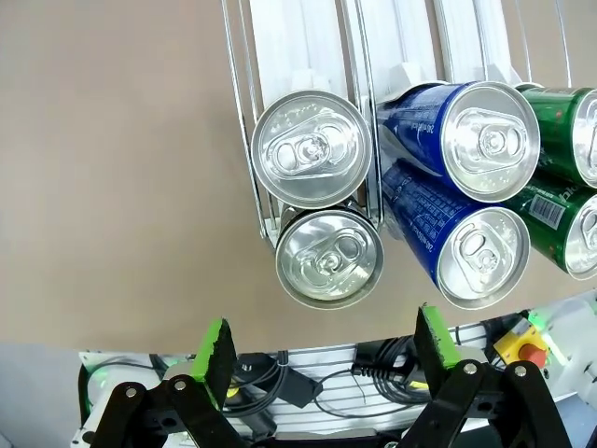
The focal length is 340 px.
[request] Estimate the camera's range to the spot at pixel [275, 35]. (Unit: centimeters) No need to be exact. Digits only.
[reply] 22
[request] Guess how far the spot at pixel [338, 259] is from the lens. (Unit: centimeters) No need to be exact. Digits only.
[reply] 16
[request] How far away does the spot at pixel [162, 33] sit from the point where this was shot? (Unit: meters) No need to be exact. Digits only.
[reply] 0.22
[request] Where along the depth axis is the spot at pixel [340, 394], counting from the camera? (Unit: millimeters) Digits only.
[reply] 551
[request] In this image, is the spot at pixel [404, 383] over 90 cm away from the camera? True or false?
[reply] false
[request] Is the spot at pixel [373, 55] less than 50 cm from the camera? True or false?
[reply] true
